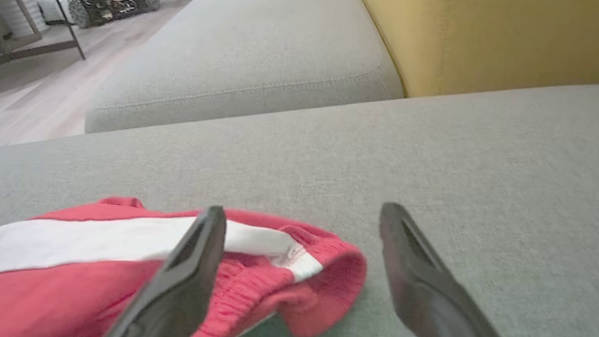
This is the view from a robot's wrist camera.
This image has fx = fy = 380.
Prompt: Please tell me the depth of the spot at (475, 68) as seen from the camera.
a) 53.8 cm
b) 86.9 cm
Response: a

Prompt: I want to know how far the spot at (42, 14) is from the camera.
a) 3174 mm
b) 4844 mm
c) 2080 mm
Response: a

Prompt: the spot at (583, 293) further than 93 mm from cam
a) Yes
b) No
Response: a

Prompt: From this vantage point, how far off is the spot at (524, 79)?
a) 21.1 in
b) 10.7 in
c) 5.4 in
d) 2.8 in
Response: a

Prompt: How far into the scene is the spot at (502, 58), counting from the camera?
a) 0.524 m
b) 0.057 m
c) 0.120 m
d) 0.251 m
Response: a

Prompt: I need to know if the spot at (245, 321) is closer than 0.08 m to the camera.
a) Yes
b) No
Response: b

